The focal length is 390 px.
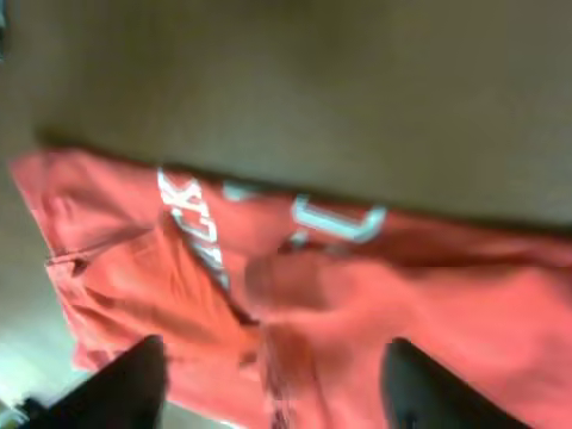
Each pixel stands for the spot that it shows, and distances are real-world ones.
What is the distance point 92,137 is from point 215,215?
157 millimetres

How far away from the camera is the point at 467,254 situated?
7.98 inches

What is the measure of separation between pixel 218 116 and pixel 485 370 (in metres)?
0.22

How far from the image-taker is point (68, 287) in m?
0.37

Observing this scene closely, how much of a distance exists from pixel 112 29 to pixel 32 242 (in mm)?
288

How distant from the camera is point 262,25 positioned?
0.761 feet

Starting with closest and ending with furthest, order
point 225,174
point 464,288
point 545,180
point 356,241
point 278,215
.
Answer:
point 545,180 < point 464,288 < point 356,241 < point 278,215 < point 225,174

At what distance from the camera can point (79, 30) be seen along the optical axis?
1.043 ft

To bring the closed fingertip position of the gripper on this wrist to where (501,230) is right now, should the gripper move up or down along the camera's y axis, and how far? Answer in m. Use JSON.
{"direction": "up", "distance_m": 0.026}

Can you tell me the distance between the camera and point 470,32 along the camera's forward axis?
0.591 feet

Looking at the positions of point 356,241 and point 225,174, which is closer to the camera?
point 356,241

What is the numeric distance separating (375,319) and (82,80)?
0.31m

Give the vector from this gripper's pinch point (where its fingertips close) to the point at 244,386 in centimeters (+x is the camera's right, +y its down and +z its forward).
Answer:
(-3.0, 10.4, 21.5)

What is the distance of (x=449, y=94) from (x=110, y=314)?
329 millimetres

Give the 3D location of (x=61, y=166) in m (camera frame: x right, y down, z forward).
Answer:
(-0.203, -0.044, 0.341)

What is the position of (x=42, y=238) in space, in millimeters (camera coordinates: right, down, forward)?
(-282, 28, 435)

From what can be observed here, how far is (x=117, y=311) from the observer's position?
34.8 cm

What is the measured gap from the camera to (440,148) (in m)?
0.20

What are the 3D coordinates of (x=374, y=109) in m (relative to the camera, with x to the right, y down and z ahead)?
(0.048, -0.057, 0.211)

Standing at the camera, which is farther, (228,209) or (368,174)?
(228,209)

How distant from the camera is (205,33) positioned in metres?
0.25

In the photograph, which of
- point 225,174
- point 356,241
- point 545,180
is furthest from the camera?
point 225,174

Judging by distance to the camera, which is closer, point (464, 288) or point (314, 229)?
point (464, 288)

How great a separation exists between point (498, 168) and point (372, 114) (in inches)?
2.69

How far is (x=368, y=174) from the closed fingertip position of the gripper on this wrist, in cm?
14.8

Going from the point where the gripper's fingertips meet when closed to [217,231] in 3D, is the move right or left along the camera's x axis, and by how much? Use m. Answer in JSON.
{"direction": "left", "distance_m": 0.047}

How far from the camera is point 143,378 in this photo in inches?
3.04
